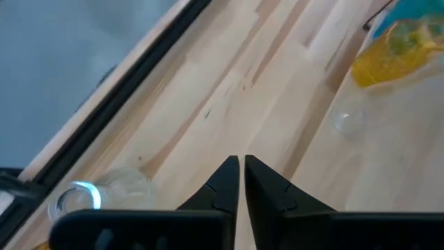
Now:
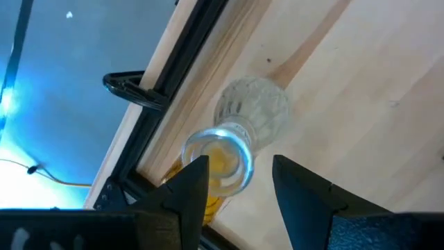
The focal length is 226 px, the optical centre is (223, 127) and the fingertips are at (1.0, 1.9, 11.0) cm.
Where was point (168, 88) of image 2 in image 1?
[48, 179]
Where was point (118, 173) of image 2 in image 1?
out of view
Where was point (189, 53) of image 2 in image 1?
[70, 155]
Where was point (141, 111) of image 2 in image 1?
[12, 200]
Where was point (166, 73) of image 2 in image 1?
[49, 167]
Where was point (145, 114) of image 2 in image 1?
[15, 205]
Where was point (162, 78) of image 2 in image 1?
[44, 171]
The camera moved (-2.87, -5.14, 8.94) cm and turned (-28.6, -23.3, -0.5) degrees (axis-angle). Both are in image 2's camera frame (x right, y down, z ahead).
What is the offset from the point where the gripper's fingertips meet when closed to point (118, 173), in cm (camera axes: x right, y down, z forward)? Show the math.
In image 1: out of view, so can't triangulate
Depth by eye: about 28.6 cm
Right of the camera: about -13.4 cm
Down from the camera: about 6.0 cm
From the fingertips = (right, down, depth) - fingertips = (-13.4, 6.0, 28.6) - (1.0, 1.9, 11.0) = (-14.4, 4.1, 17.6) cm
Between the fingers? no
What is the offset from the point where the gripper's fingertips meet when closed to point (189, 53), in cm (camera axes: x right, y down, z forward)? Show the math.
In image 1: (70, 155)
Lens distortion: small, but there's too little parallax to triangulate reliably
Depth by eye: about 22.9 cm
Right of the camera = (x - centre x) * depth / focal length = (189 - 223) * 22.9 / 226 = -3.4 cm
Down from the camera = (y - centre y) * depth / focal length = (53 - 127) * 22.9 / 226 = -7.5 cm
From the fingertips = (right, down, depth) - fingertips = (-3.4, -7.5, 22.9) - (1.0, 1.9, 11.0) = (-4.4, -9.4, 11.9) cm
Between the fingers? no
